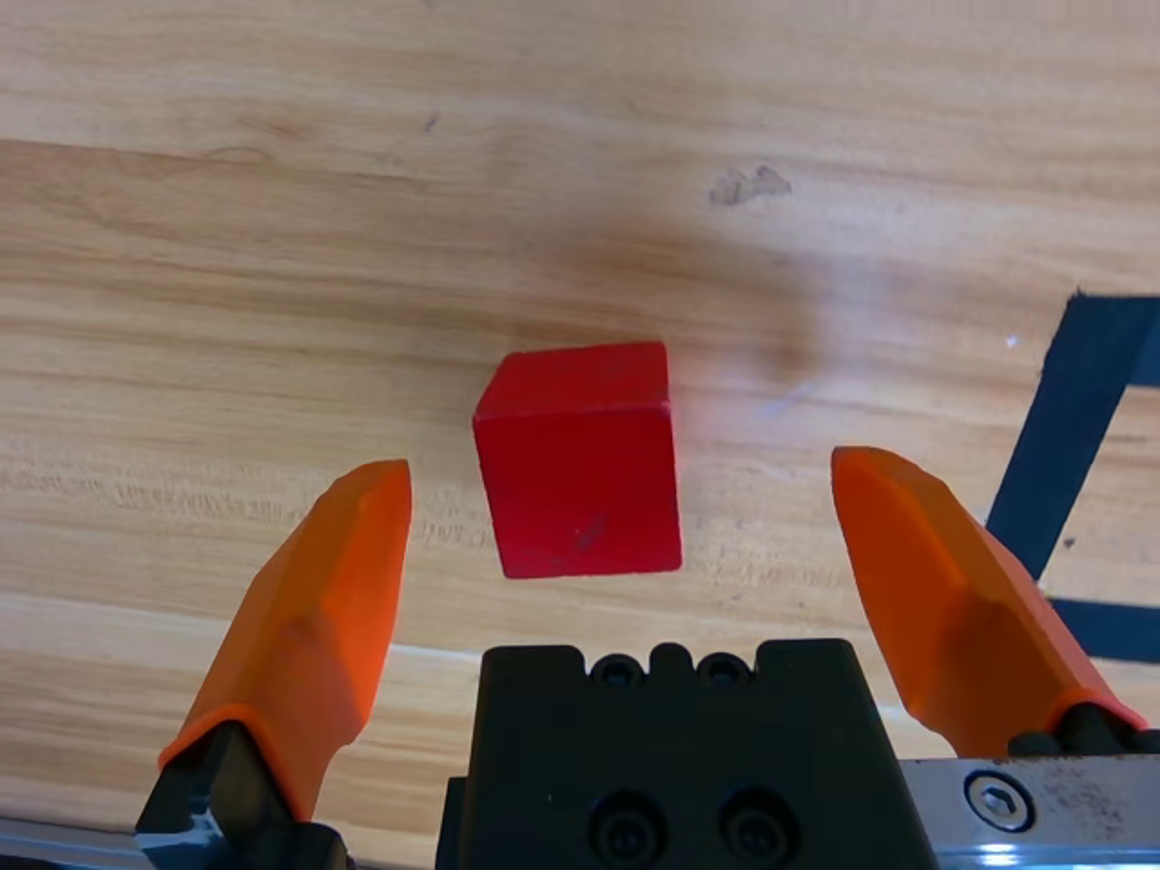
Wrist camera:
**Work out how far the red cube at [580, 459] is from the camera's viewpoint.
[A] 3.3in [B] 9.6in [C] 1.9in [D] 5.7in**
D

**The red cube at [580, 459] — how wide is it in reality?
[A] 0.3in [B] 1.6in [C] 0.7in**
B

